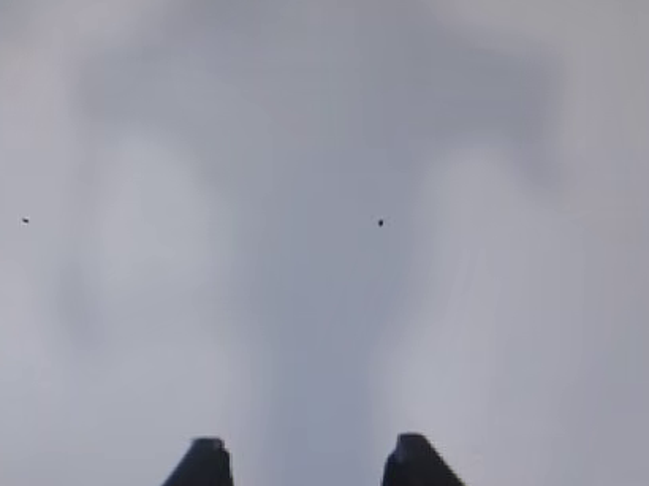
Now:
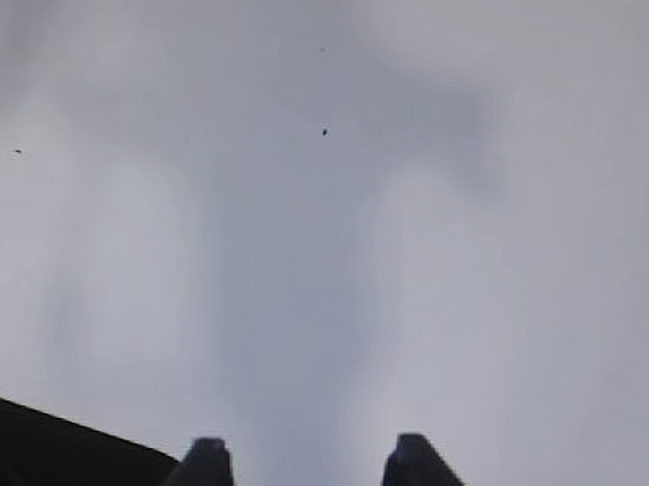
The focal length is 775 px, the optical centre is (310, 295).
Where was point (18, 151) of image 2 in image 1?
[23, 216]
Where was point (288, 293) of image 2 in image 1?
[325, 402]
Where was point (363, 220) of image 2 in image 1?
[418, 326]
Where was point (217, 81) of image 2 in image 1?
[259, 152]
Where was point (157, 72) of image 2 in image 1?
[189, 136]
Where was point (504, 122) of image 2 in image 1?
[594, 225]
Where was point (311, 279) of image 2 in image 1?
[352, 388]
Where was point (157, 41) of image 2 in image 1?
[191, 101]
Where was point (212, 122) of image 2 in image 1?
[250, 200]
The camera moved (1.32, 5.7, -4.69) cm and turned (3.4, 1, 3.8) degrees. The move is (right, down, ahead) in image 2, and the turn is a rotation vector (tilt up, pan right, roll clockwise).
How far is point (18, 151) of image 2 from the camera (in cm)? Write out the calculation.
Same point in image 1: (23, 216)
Lens distortion: small
Corrected for the turn = (23, 216) rotated by (-3.4, -1, -3.8) degrees = (5, 282)
Shift in y = 282 − 151 = 131 px
Pixels from centre = 282 − 295 = -13 px
Depth = (focal length × move down − pixels from centre × move ahead) ÷ shift = (775 × 5.7 − (-13) × (-4.69)) ÷ 131 = (4417.5 − 60.97) ÷ 131 = 4356.53 ÷ 131 = 33.3 cm
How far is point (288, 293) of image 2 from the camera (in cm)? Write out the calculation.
Same point in image 1: (325, 402)
Lens distortion: small
Corrected for the turn = (325, 402) rotated by (-3.4, -1, -3.8) degrees = (320, 448)
Shift in y = 448 − 293 = 155 px
Pixels from centre = 448 − 295 = 153 px
Depth = (focal length × move down − pixels from centre × move ahead) ÷ shift = (775 × 5.7 − 153 × (-4.69)) ÷ 155 = (4417.5 − (-717.57)) ÷ 155 = 5135.07 ÷ 155 = 33.1 cm
